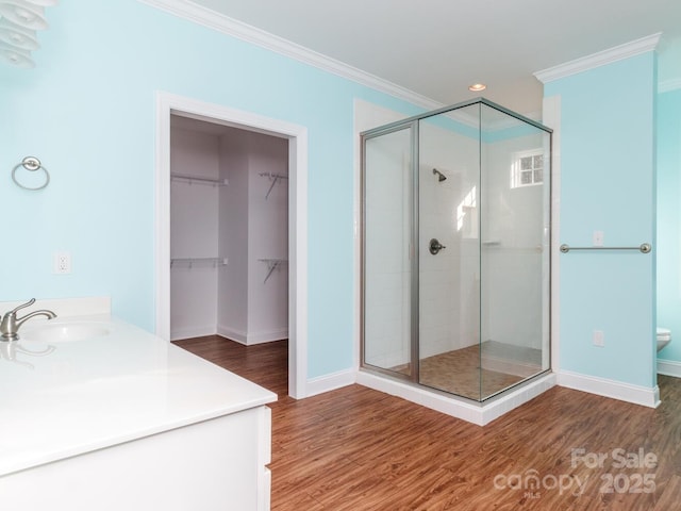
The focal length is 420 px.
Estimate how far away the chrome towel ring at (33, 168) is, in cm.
197.8
